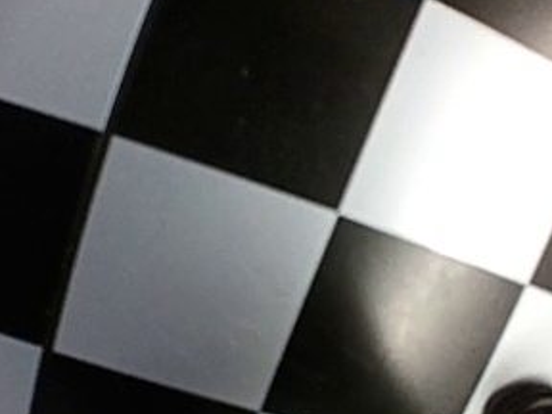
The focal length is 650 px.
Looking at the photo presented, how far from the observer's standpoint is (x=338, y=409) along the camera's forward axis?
3.66 inches

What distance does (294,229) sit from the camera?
0.285 feet

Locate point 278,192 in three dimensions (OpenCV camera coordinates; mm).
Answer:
(0, -2, 86)

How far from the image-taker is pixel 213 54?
0.267ft

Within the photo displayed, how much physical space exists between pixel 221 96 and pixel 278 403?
4.5 cm

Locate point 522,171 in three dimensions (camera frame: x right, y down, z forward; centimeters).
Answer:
(3.5, -0.6, 8.8)

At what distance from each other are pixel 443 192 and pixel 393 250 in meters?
0.011

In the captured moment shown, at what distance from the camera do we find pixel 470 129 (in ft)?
0.283

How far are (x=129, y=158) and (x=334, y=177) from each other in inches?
1.06

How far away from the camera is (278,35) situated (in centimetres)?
8.2

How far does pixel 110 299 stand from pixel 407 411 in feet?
0.156

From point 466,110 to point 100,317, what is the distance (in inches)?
2.28

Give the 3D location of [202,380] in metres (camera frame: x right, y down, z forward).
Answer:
(-0.011, 0.025, 0.090)

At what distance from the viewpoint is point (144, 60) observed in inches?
3.17

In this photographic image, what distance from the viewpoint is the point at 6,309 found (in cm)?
8.5

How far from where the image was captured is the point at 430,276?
0.090 meters

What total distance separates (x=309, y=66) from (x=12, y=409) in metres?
0.065

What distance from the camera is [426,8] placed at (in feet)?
0.270
